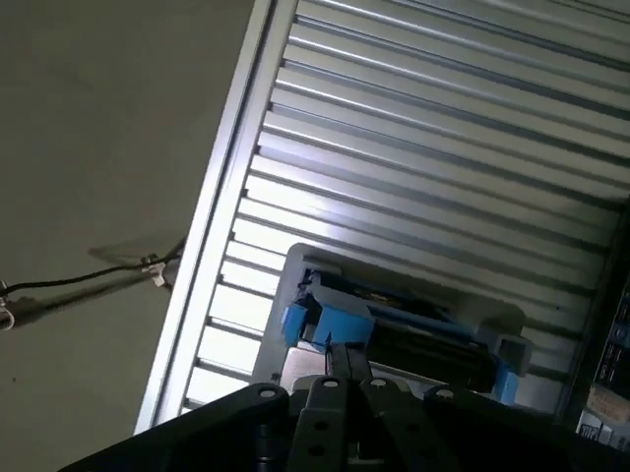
The spot at (99, 261) and the disk at pixel (413, 329): which is further from the camera?
Answer:
spot at (99, 261)
Please estimate how far the disk at pixel (413, 329) lies from the spot at (99, 261). Answer in m. Leave out the unit.
Answer:
1.182
I'm trying to figure out if the spot at (277, 191) or the spot at (59, 53) is closer to the camera. Which?
Answer:
spot at (277, 191)
How far into the scene is the spot at (276, 192), counting from the camera? Answer in m. Leave out the unit.
Answer:
0.343
